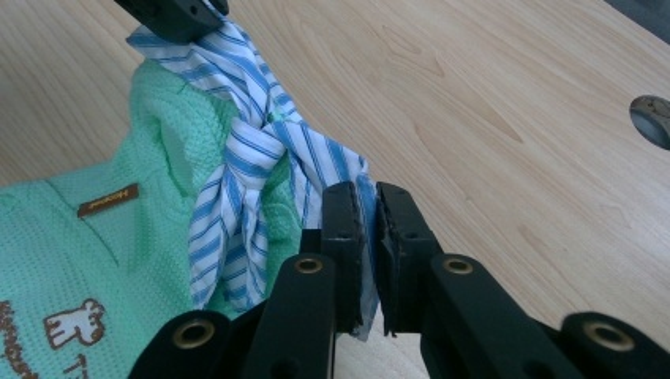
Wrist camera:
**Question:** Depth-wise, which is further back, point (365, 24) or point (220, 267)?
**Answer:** Point (365, 24).

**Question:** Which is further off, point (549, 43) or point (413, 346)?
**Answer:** Point (549, 43).

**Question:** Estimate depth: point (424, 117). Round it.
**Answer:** 0.23 m.

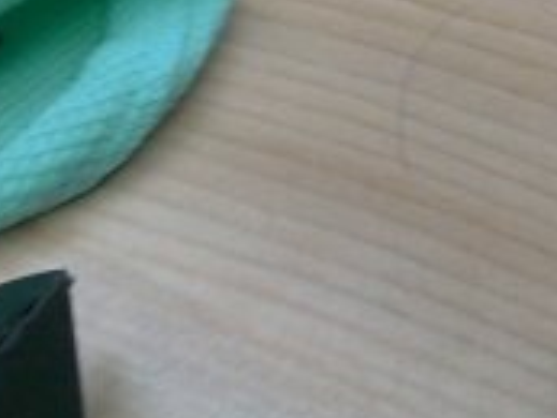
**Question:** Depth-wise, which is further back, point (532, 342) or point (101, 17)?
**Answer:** Point (101, 17).

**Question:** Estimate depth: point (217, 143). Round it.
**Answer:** 0.12 m.

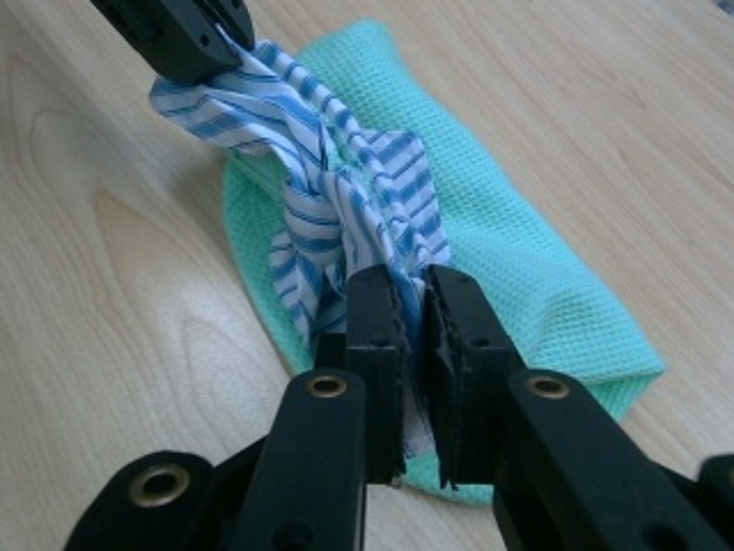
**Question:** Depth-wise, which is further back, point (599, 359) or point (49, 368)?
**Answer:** Point (599, 359).

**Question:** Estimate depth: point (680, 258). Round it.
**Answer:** 0.23 m.

